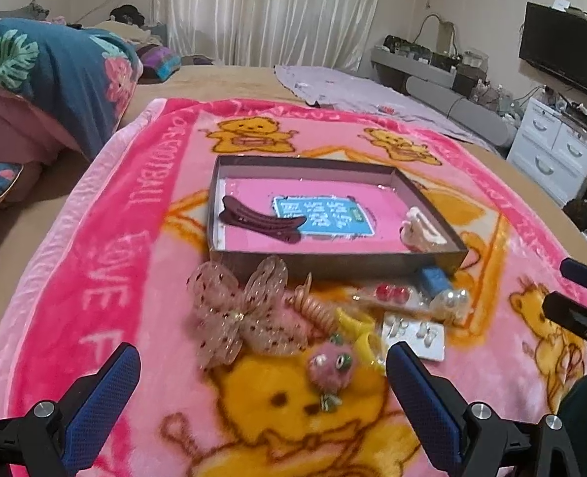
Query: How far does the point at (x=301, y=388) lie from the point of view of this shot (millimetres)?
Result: Looks like 208 mm.
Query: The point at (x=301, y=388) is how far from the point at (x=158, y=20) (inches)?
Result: They're about 115.3 in apart.
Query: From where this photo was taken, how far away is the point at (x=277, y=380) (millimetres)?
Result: It's about 209 mm away.
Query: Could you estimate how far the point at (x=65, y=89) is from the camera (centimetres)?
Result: It's roughly 31.8 cm from the lens.
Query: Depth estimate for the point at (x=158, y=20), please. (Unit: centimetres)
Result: Roughly 196.1 cm from the viewpoint.
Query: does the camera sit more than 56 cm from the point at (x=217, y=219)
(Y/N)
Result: N
